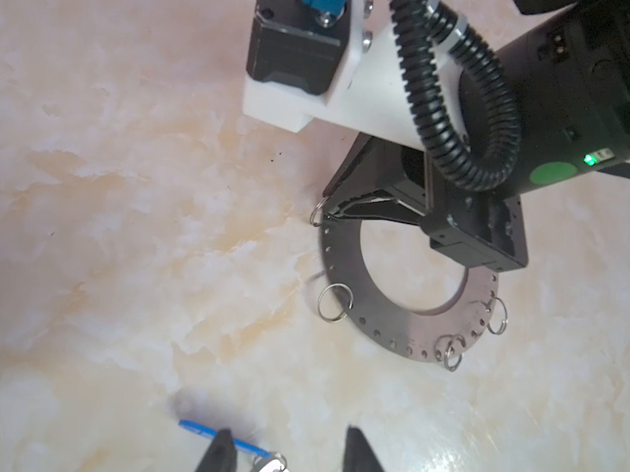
The 3D distance between the spot at pixel column 380, row 165 and the spot at pixel column 169, row 337 comes to 14.0 cm.
The 3D distance between the spot at pixel column 217, row 105 and the spot at pixel column 72, row 14 comes to 10.2 cm.
The 3D distance between the spot at pixel column 140, row 194 and the spot at pixel column 82, row 430 comes to 11.7 cm.
